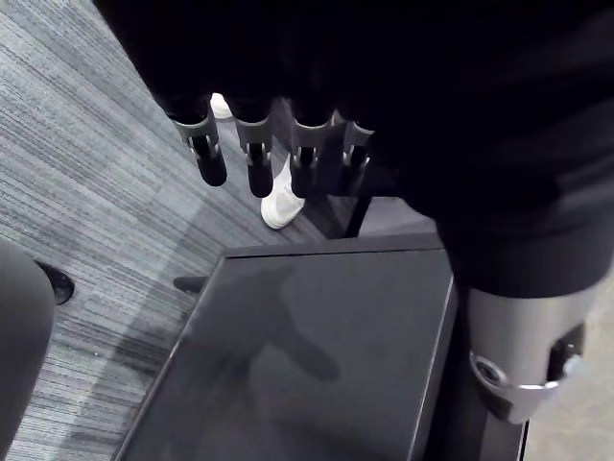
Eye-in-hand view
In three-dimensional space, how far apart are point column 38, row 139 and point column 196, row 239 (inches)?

about 11.9 in

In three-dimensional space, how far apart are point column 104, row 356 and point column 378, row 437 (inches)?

about 22.2 in

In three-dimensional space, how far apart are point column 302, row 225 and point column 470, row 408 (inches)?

about 28.0 in

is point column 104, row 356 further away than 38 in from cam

no

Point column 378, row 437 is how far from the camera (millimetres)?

about 161 mm

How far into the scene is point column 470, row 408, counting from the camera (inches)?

about 5.4 in

